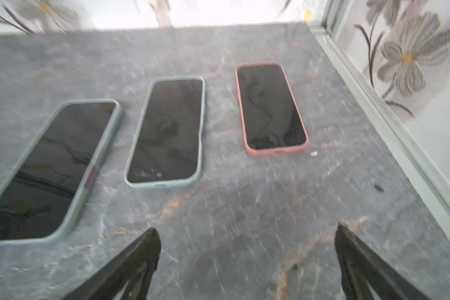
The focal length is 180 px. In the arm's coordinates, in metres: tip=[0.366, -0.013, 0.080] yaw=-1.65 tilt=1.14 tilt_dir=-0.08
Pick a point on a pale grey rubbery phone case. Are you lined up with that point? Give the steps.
Pale grey rubbery phone case: at (169, 183)
Going straight down, the gripper lands at: (245, 256)
Gap right in the image ≈ -0.074 m
Gap up in the image ≈ 0.056 m
Image right, in the arm's axes = (cos(yaw), sin(yaw)) = (cos(-1.65), sin(-1.65)) = (-0.079, -0.997)
Image up, in the arm's axes = (-sin(yaw), cos(yaw)) = (0.997, -0.079)
Move = gap right * image right + gap up * image up = -0.074 * (-0.079, -0.997) + 0.056 * (0.997, -0.079) = (0.062, 0.069) m
New position = tip + move = (0.366, -0.013) + (0.062, 0.069) = (0.428, 0.056) m
Length of the move = sqrt(0.062^2 + 0.069^2) = 0.093 m
Lined up (within 0.02 m)? 0.093 >= 0.02, so no
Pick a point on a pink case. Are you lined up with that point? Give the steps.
Pink case: at (264, 152)
Going straight down, the gripper lands at: (245, 256)
Gap right in the image ≈ 0.023 m
Gap up in the image ≈ 0.091 m
Image right, in the arm's axes = (cos(yaw), sin(yaw)) = (cos(-1.65), sin(-1.65)) = (-0.079, -0.997)
Image up, in the arm's axes = (-sin(yaw), cos(yaw)) = (0.997, -0.079)
Move = gap right * image right + gap up * image up = 0.023 * (-0.079, -0.997) + 0.091 * (0.997, -0.079) = (0.089, -0.030) m
New position = tip + move = (0.366, -0.013) + (0.089, -0.030) = (0.455, -0.043) m
Length of the move = sqrt(0.089^2 + (-0.030)^2) = 0.094 m
Lined up (within 0.02 m)? 0.094 >= 0.02, so no
